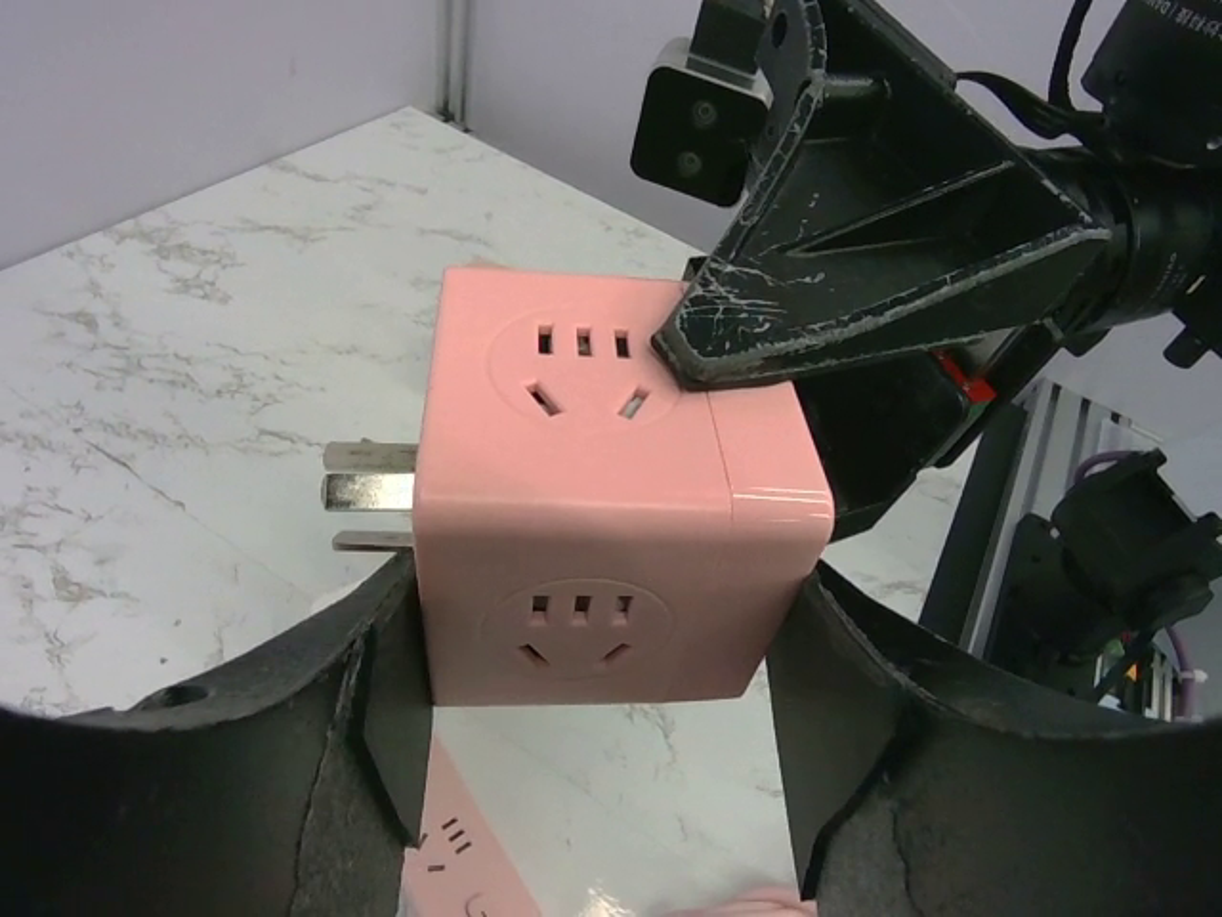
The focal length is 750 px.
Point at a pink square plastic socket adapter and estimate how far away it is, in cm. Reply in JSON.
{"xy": [625, 526], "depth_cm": 10.3}
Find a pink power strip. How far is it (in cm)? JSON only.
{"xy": [461, 874], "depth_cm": 33.6}
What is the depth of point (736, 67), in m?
0.233
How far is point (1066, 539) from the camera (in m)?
0.463
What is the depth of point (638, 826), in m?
0.392
